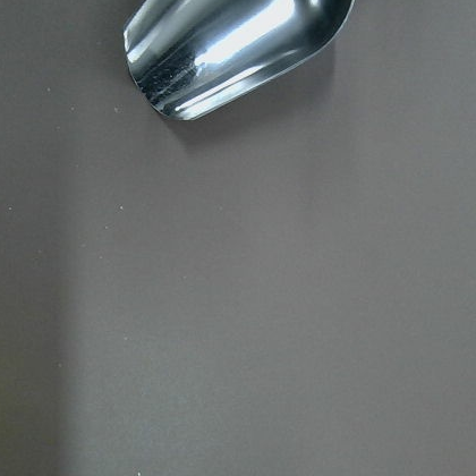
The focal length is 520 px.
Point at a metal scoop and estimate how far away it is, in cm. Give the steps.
Location: (234, 40)
Opposite edges: (124, 48), (322, 48)
Size in pixels = 322 − 124 = 198 px
True size ≈ 12.2 cm
Distance = focal length × true size / size in pixels = 520 × 12.2 / 198 = 32.0 cm
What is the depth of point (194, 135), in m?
0.346
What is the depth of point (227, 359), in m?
0.359
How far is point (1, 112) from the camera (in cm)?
33.5
